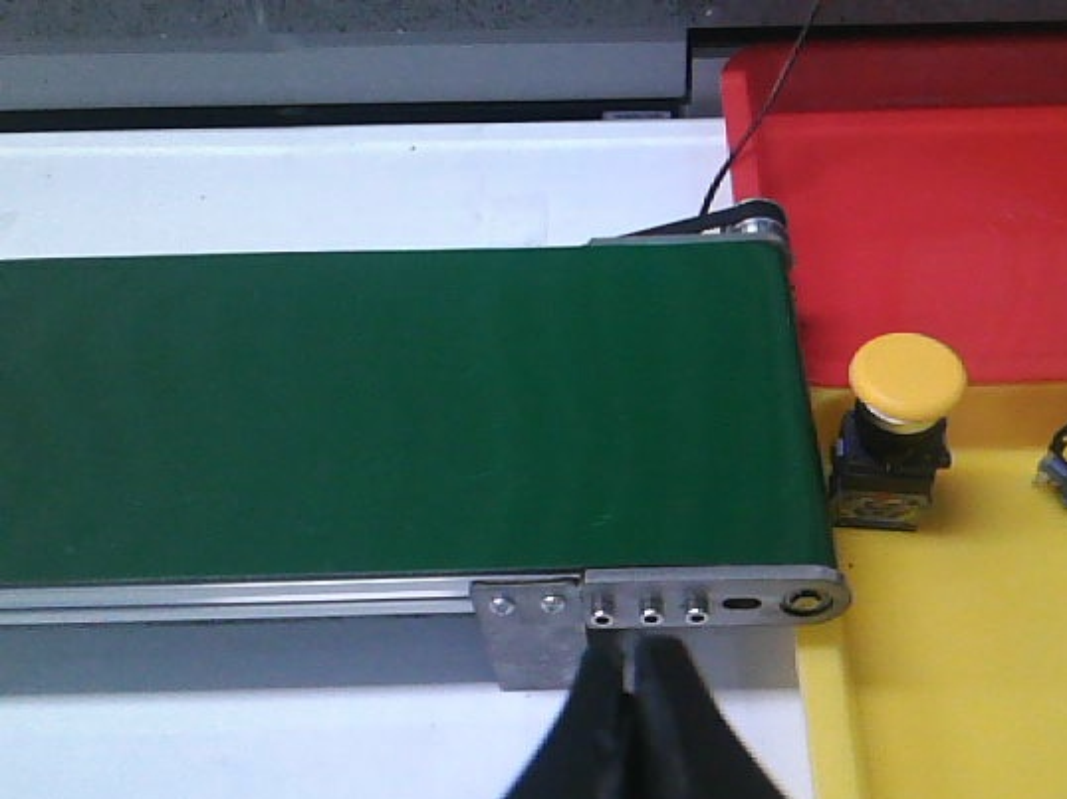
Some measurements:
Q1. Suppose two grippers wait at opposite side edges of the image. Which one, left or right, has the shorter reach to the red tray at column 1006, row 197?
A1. Right.

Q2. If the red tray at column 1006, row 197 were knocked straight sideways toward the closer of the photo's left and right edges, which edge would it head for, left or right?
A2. Right.

